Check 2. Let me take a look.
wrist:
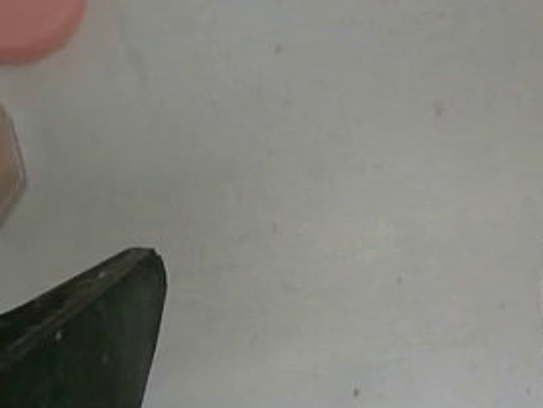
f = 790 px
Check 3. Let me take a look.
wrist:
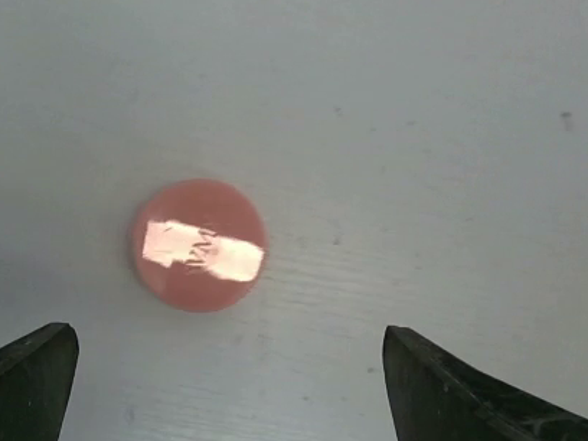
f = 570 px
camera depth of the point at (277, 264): 9.5 in
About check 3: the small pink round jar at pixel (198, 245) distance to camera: 8.5 in
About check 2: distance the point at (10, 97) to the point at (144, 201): 2.5 in
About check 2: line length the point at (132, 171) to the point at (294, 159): 2.4 in
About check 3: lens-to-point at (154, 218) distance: 8.3 in
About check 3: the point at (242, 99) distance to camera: 9.4 in
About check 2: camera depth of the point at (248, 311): 11.8 in
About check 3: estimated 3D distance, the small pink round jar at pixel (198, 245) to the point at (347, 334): 3.2 in
